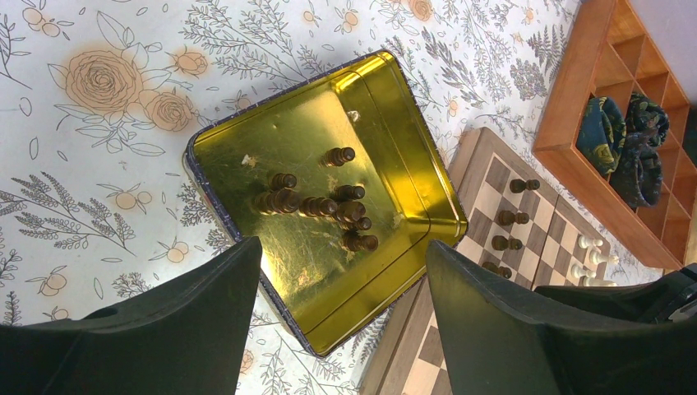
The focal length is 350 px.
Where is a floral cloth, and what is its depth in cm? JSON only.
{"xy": [603, 127], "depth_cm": 41.2}
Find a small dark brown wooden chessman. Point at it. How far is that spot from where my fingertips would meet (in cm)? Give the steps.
Where the fingertips would meet: pixel (344, 246), depth ≈ 14.9 cm
Small dark brown wooden chessman: pixel (519, 184), depth ≈ 37.3 cm
Ahead = object depth − fingertip depth = 37.3 − 14.9 = 22.4 cm
Right of the fingertips ≈ 18.1 cm
Down from the fingertips ≈ -3.6 cm
Total distance = √(ahead² + right² + down²) = √(22.4² + 18.1² + (-3.6)²) = 29.0 cm
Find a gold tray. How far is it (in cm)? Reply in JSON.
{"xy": [332, 287], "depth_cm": 29.2}
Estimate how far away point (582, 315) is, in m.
0.071
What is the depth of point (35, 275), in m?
0.205
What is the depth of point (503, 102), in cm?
41.1
